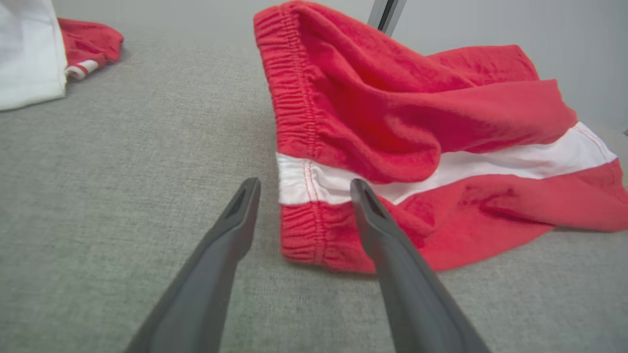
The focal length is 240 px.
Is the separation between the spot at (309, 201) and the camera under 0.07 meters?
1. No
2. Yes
1. No
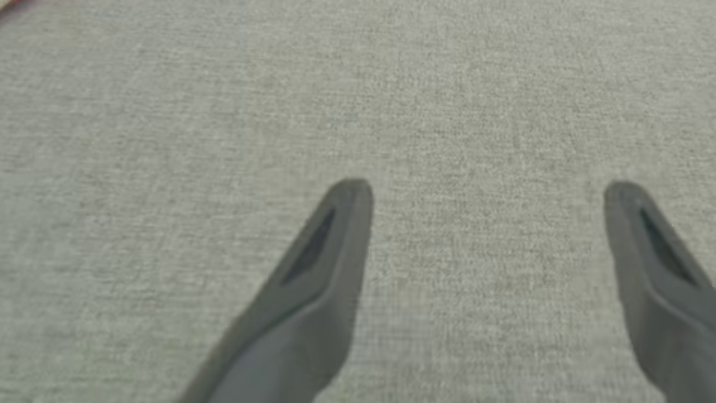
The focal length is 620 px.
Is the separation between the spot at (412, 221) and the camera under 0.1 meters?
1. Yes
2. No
2. No
